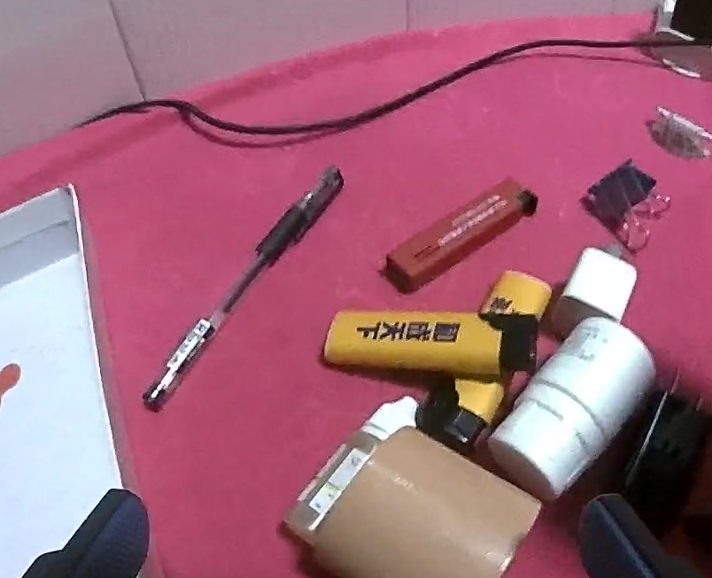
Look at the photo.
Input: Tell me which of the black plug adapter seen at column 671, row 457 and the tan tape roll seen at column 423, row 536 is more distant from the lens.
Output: black plug adapter
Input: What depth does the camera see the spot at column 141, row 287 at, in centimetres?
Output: 24.8
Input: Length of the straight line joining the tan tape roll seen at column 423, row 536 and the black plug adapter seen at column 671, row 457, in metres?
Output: 0.097
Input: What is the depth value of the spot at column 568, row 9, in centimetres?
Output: 38.6
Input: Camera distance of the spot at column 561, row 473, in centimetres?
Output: 15.6
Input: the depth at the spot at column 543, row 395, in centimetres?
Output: 16.7
